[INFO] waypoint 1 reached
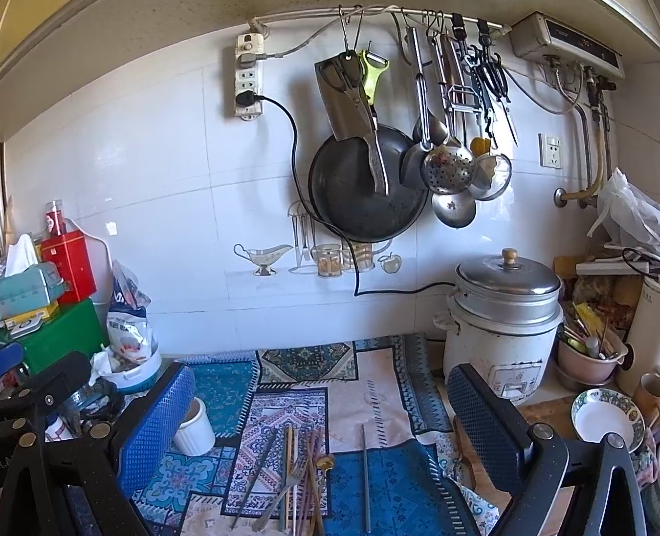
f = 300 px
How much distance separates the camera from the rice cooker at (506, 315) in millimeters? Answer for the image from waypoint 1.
It's roughly 456 mm from the lens.
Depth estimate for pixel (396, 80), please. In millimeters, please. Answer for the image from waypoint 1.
Estimated at 551 mm.
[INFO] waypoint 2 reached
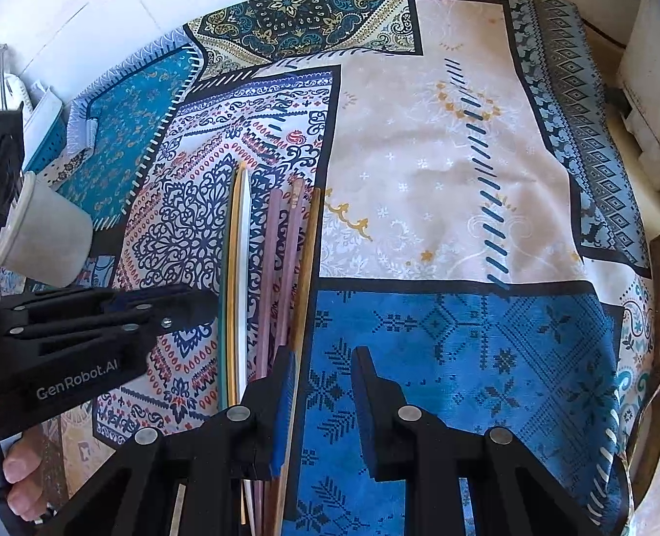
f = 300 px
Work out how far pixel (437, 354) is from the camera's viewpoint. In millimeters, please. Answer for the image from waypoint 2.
141 mm.
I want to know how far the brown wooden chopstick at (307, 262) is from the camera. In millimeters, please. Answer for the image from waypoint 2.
Maybe 170 mm.
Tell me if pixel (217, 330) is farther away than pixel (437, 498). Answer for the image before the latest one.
yes
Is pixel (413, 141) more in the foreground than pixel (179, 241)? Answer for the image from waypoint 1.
yes
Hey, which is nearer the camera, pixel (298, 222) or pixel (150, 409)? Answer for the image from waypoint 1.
That's pixel (150, 409).
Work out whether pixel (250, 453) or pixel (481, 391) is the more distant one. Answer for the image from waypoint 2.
Probably pixel (481, 391).
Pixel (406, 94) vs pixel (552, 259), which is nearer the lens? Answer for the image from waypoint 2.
I'd say pixel (552, 259).
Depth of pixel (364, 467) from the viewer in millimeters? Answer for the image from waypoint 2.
Close to 129 mm.
